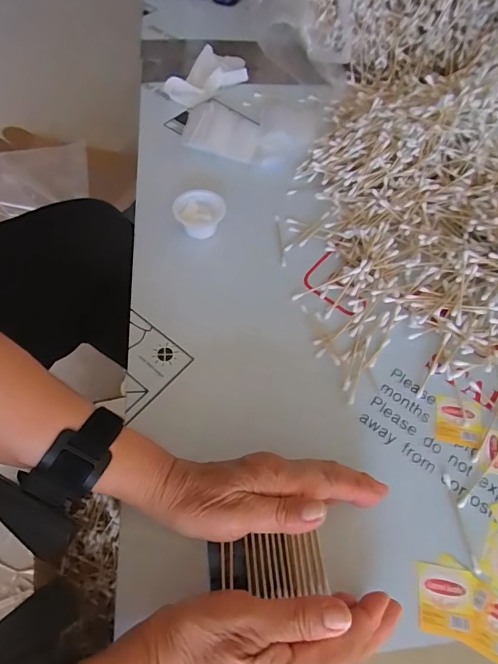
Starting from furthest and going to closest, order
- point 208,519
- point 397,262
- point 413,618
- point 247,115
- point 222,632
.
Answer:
1. point 247,115
2. point 397,262
3. point 413,618
4. point 208,519
5. point 222,632

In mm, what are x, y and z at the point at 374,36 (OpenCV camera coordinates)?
(164, -387, 558)

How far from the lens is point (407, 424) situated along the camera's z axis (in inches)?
14.72

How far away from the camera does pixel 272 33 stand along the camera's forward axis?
658 millimetres

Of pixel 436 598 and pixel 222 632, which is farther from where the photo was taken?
pixel 436 598

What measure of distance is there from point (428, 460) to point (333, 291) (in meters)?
0.181

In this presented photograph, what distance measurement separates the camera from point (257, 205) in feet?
1.755

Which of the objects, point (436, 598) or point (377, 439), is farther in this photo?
point (377, 439)

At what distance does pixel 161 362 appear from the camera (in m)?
0.388

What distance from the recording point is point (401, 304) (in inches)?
16.64

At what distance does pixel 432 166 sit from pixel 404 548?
40.4 centimetres

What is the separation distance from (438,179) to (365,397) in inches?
11.26

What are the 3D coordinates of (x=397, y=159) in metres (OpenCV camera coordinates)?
(0.167, -0.193, 0.477)

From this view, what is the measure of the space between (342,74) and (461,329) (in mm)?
418

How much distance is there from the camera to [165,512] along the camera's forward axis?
27.0 centimetres

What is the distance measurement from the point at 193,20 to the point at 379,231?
56.0cm

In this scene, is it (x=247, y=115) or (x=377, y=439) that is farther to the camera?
(x=247, y=115)

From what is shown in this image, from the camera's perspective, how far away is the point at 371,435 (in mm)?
367

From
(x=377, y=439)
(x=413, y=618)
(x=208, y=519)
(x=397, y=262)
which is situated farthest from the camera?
(x=397, y=262)

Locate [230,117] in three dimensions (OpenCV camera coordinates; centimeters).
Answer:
(-2.5, -28.6, 56.8)

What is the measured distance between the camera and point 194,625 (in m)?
0.231

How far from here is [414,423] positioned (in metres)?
0.375

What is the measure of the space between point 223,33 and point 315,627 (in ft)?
2.599
